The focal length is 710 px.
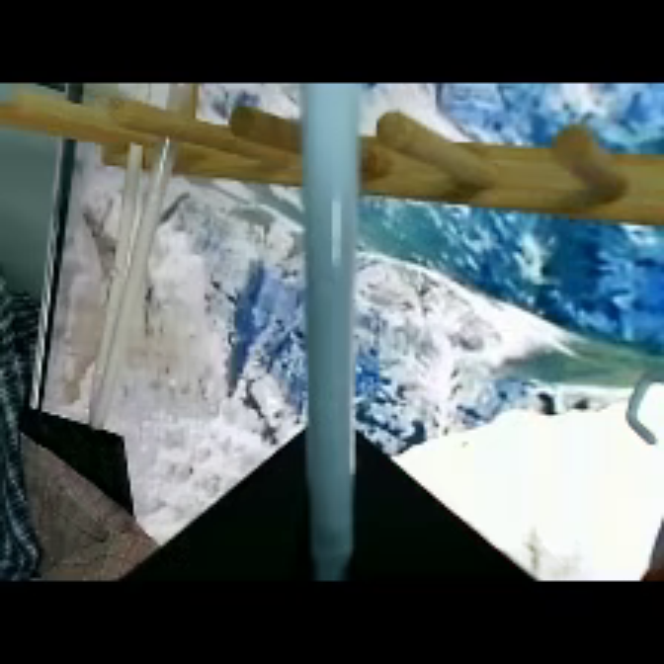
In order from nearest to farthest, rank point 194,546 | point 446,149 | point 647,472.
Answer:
point 194,546 → point 446,149 → point 647,472

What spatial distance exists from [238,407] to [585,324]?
0.148m

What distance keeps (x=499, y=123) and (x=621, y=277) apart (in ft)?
0.221

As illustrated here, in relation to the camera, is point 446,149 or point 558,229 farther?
point 558,229

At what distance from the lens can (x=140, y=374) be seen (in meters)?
0.340

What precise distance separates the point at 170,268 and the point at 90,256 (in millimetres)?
48

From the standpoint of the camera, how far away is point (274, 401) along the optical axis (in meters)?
0.305

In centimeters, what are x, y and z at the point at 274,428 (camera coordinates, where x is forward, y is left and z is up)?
(30.6, 1.5, -3.7)

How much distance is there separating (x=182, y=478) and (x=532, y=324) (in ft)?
0.569

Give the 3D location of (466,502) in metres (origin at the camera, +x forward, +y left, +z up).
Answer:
(0.269, -0.059, -0.060)

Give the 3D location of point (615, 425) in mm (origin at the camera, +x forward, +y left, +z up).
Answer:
(242, -104, -28)

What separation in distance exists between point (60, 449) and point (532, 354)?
231mm

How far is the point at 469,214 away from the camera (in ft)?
0.844

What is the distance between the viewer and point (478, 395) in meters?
0.264

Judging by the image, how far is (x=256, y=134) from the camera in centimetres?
15.9

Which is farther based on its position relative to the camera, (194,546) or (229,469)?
(229,469)

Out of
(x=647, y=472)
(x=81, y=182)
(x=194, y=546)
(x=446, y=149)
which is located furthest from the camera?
(x=81, y=182)

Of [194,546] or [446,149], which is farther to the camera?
[446,149]

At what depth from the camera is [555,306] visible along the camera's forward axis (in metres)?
0.247

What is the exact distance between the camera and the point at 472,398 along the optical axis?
0.265m

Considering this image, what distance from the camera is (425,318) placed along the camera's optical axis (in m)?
0.271

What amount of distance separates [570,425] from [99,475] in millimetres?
218

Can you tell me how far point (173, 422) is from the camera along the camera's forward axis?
332mm
